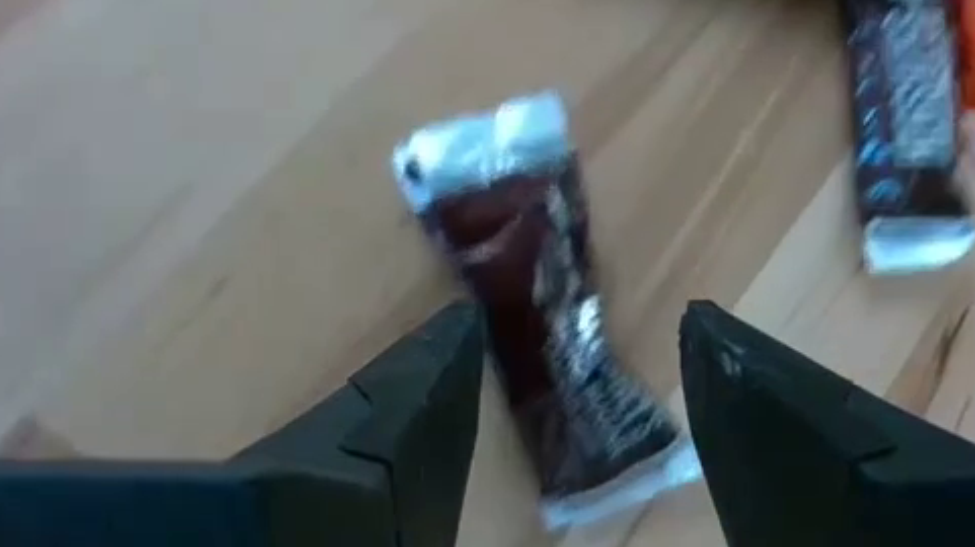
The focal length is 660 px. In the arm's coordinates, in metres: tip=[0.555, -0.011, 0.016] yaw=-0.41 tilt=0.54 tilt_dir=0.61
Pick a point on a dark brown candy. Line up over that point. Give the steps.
Dark brown candy: at (528, 300)
Going straight down, the gripper lands at: (573, 331)
Offset right in the image ≈ -0.008 m
Offset up in the image ≈ 0.006 m
Image right, in the arm's axes = (cos(yaw), sin(yaw)) = (cos(-0.41), sin(-0.41)) = (0.917, -0.399)
Image up, in the arm's axes = (-sin(yaw), cos(yaw)) = (0.399, 0.917)
Move = offset right × image right + offset up × image up = -0.008 × (0.917, -0.399) + 0.006 × (0.399, 0.917) = (-0.005, 0.009) m
New position = tip + move = (0.555, -0.011) + (-0.005, 0.009) = (0.550, -0.002) m
Length of the move = √((-0.005)² + 0.009²) = 0.010 m
Already lined up (within 0.02 m)? 0.010 < 0.02, so yes
